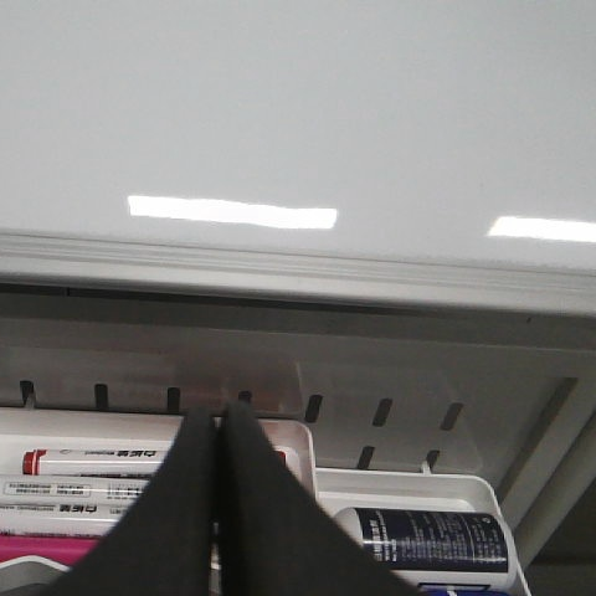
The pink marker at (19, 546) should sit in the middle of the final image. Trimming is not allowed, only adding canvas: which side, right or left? left
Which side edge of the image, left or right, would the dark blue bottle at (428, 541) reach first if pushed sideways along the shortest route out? right
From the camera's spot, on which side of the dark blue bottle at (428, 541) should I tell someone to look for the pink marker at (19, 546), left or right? left
